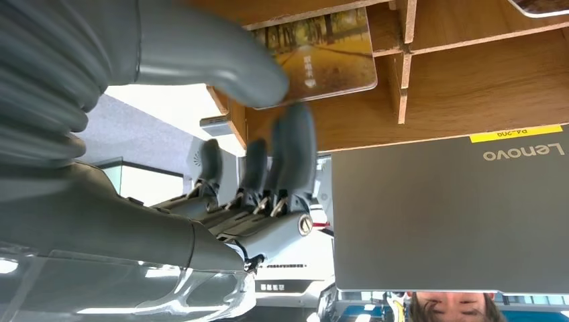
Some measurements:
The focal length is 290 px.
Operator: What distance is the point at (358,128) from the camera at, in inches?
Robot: 7.3 inches
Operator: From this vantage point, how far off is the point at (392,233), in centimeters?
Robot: 27.6 centimeters
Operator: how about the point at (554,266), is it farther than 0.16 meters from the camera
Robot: yes
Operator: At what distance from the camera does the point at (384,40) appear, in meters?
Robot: 0.141 meters
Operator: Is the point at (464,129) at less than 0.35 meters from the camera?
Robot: yes
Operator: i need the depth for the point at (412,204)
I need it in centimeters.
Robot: 28.2 centimeters
